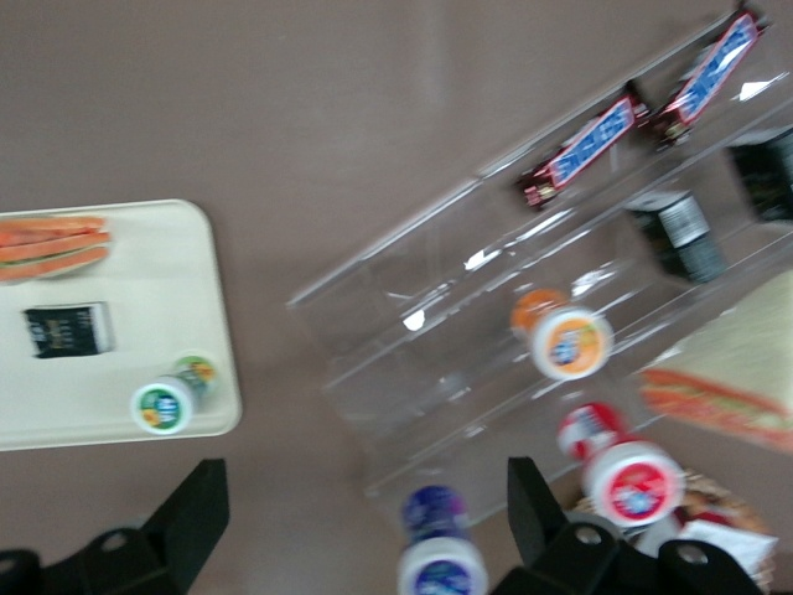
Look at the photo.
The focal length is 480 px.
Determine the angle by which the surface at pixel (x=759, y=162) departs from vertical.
About 4°

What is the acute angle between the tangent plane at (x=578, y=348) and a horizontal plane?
About 1°

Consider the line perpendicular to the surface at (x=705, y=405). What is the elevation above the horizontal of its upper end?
About 22°

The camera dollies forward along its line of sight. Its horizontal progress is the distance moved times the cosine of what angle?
About 78°

